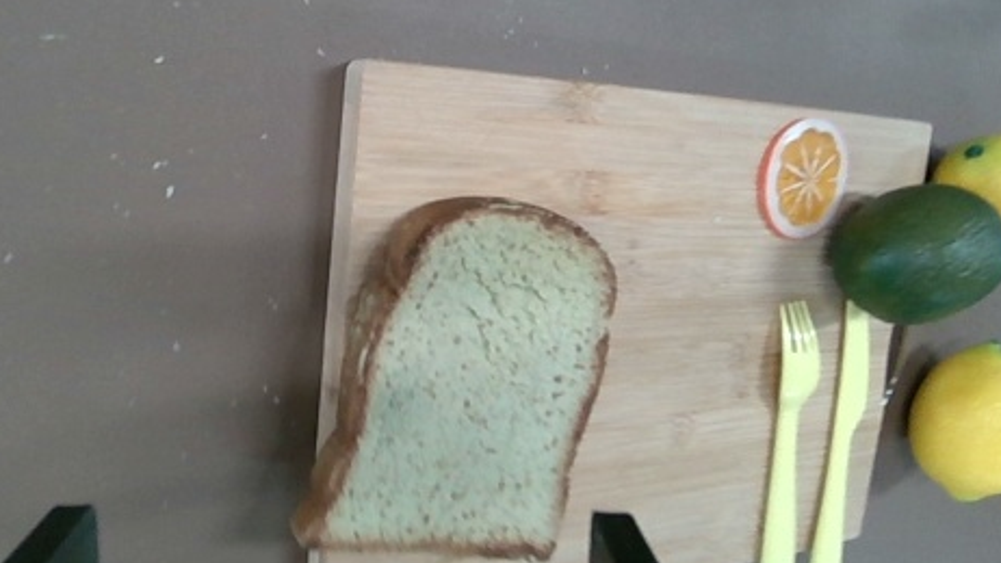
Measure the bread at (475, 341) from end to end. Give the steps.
True size ~ 13.9 cm
Endpoints: (419, 549), (514, 202)
Apparent size = sqrt((514 - 419)**2 + (549 - 202)**2) = 360 px
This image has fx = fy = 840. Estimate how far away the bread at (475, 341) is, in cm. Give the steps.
Depth = focal length * true size / apparent size = 840 * 13.9 / 360 = 32.4 cm
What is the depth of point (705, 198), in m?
0.38
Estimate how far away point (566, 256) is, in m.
0.33
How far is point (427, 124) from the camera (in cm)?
31.5
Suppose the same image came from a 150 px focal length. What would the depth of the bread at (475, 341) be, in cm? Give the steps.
Depth = focal length * true size / apparent size = 150 * 13.9 / 360 = 5.8 cm
